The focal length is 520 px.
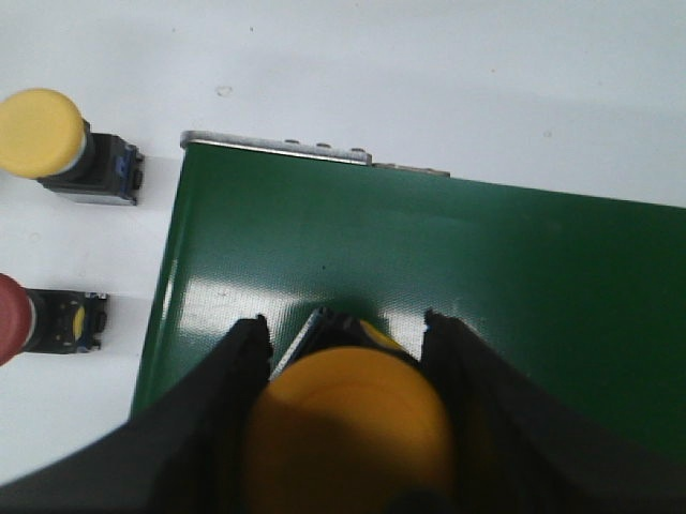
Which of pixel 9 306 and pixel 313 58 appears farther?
pixel 313 58

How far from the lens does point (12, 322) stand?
19.9 cm

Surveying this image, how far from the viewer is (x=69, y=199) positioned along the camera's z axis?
11.16 inches

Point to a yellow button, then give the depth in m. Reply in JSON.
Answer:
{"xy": [349, 428], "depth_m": 0.095}

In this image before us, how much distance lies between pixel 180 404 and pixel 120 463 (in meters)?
0.017

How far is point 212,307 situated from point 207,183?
0.050 m

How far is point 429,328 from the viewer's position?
4.96 inches

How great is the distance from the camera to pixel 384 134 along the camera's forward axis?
0.955 feet

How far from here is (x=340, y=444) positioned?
94 millimetres

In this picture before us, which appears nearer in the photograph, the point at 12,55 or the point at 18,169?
the point at 18,169

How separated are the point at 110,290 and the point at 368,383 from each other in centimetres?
21.8

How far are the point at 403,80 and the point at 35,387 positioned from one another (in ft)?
0.826

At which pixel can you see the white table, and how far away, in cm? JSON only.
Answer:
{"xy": [429, 63], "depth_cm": 29.9}

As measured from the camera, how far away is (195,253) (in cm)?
21.1

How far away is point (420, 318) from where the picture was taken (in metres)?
0.206

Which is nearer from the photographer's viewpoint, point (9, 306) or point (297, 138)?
point (9, 306)

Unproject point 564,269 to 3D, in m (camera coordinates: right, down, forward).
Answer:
(0.087, 0.014, 0.209)

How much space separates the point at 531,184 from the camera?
0.938 ft

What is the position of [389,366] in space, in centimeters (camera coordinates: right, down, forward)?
(0.9, 2.6, 10.1)

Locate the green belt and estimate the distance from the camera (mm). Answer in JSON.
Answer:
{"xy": [483, 280], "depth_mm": 208}
